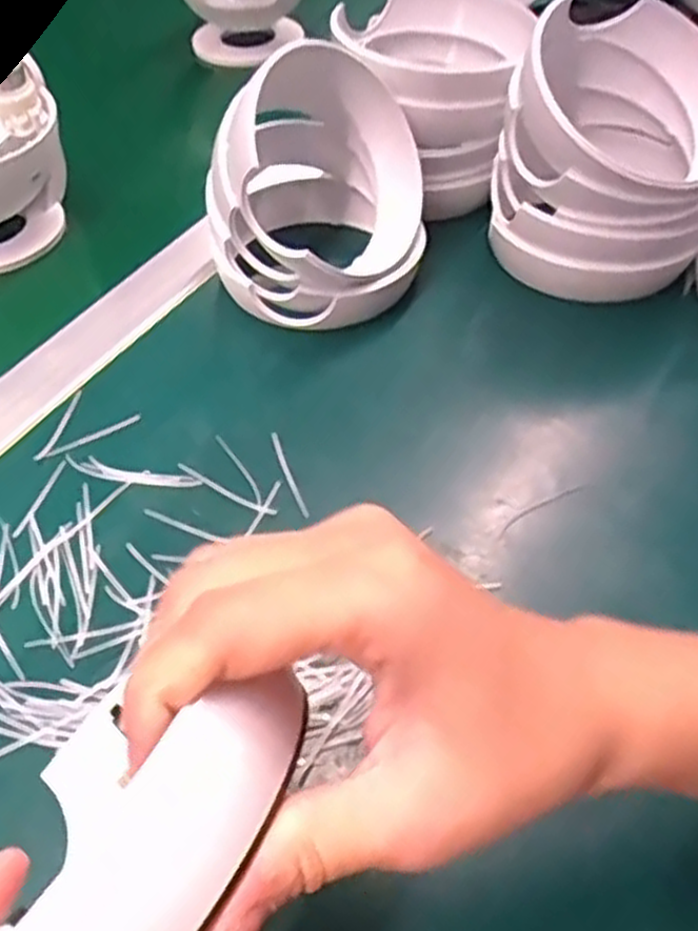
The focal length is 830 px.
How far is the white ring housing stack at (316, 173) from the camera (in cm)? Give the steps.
Opposite edges: (312, 38), (312, 330)
Actual size ≈ 15.2 cm
Size in pixels = 330 − 38 = 292 px
Distance from the camera = focal length × actual size ÷ size in pixels = 830 × 15.2 ÷ 292 = 43.2 cm
